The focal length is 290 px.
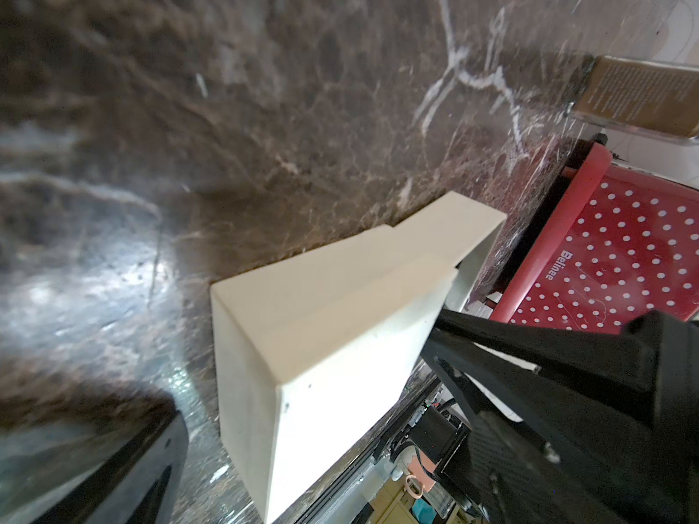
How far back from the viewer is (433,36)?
0.321ft

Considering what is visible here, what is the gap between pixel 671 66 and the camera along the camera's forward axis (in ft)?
0.74

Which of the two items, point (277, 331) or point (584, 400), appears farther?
point (584, 400)

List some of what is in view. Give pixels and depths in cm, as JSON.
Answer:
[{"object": "dark-capped jar", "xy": [659, 100], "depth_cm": 23.2}, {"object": "red dotted toaster", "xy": [637, 258], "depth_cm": 38.6}]

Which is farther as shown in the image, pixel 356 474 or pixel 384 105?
pixel 356 474

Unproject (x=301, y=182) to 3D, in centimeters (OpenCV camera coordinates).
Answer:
(-1.5, -2.2, 8.5)

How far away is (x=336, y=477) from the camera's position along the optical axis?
1.127ft

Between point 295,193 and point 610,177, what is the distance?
449 millimetres

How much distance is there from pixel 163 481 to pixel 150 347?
0.04 meters

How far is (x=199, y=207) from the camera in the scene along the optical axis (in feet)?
0.22

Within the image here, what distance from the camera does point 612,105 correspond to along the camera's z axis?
24.9 centimetres

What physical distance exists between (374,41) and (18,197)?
0.09 meters

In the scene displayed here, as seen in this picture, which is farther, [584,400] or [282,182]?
[584,400]

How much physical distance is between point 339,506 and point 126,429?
46.6 cm

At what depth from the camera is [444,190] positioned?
0.536 feet

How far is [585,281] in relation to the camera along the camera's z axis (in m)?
0.42

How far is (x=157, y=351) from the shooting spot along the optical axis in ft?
0.25

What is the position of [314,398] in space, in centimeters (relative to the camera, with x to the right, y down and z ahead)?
(-0.9, 3.2, 7.4)
